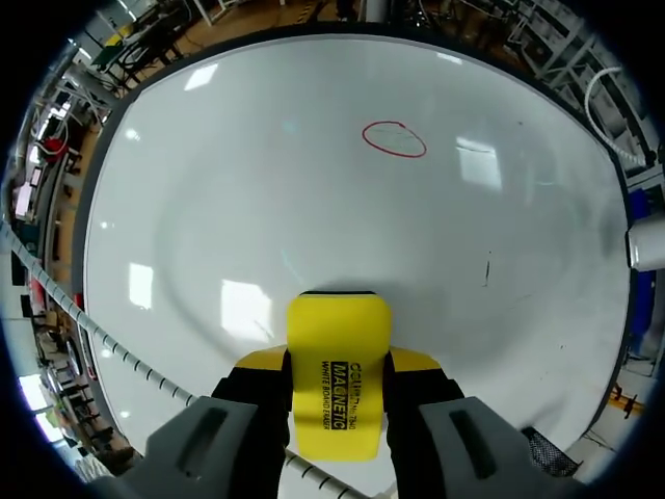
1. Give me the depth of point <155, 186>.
0.14 m
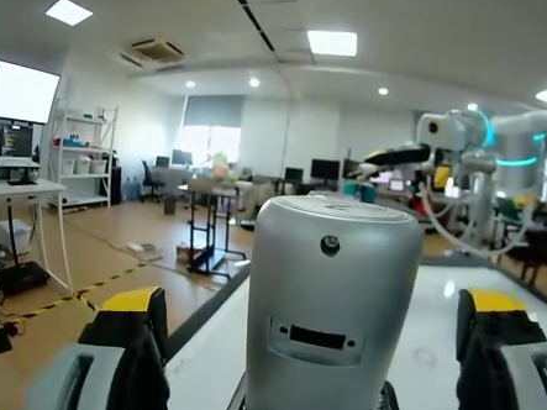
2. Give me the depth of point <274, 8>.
2.15 m
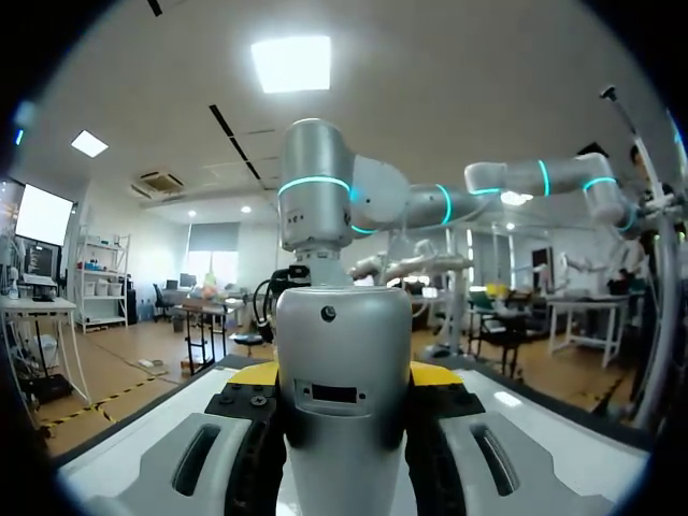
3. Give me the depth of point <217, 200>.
3.63 m
